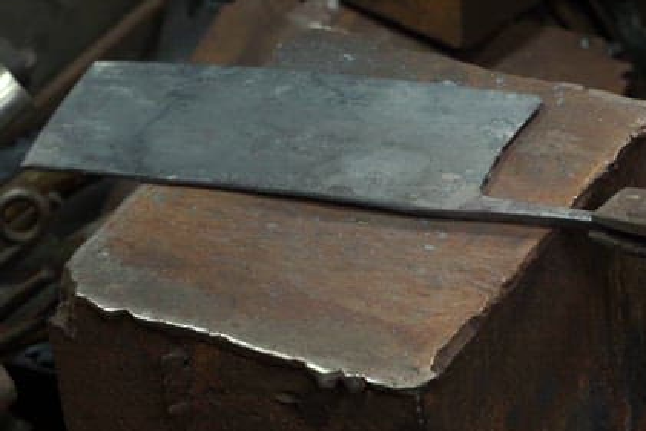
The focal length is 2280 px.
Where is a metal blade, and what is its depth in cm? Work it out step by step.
Pixel: (283, 132)
Edges: (48, 123), (508, 141)
Span in the image = √((508 - 48)² + (141 - 123)²) = 460 px
Actual span ≈ 18.0 cm
Distance = focal length · actual span / span in the image = 2280 · 18.0 / 460 = 89.2 cm
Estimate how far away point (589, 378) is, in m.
0.882
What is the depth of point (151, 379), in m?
0.832
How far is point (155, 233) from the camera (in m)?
0.857
